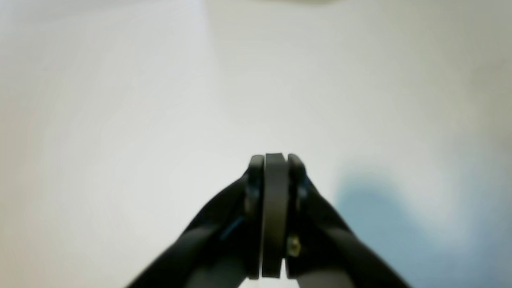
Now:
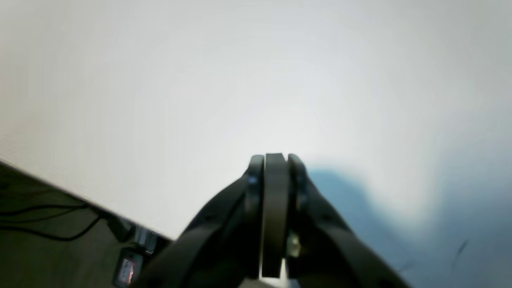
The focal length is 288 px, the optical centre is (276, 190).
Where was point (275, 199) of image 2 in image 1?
moved
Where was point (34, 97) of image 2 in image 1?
out of view
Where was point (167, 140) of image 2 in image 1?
out of view
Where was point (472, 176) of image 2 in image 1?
out of view
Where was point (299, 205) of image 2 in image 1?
on the gripper
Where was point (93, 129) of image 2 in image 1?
out of view
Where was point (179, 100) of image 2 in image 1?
out of view
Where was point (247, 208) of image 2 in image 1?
on the gripper
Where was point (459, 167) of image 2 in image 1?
out of view
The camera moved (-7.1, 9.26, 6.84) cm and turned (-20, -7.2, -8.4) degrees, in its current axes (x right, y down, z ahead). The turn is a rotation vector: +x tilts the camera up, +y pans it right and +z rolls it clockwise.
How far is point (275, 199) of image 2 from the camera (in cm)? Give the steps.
Same point in image 1: it moved, so can't triangulate
Depth by eye ≈ 9.3 cm
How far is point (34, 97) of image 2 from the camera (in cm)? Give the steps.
Same point in image 1: out of view, so can't triangulate
Depth by eye ≈ 22.1 cm
